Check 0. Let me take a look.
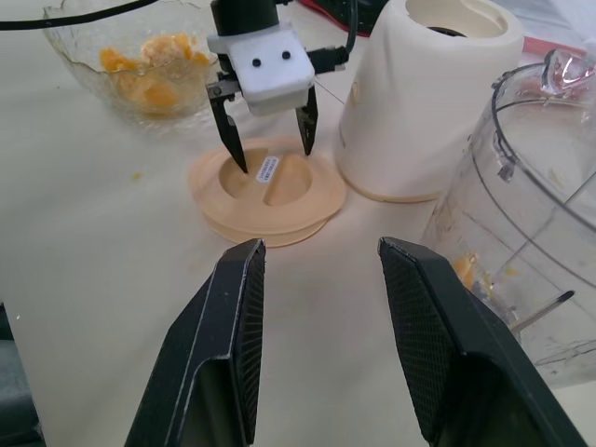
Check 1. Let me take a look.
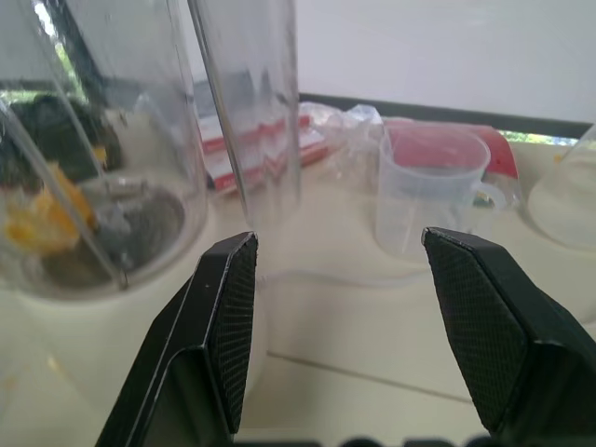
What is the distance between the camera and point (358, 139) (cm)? ~44.6 centimetres
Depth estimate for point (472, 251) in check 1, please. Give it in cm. ~7.6 centimetres
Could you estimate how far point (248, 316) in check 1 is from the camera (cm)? ~8.1 centimetres
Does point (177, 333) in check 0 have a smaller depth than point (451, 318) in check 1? Yep
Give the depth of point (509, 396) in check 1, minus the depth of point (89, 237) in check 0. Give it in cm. -23.1 centimetres
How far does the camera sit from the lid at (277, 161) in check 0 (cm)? ~32.7 centimetres
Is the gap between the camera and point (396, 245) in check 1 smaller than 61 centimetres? Yep
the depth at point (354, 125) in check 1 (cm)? ~46.9 centimetres
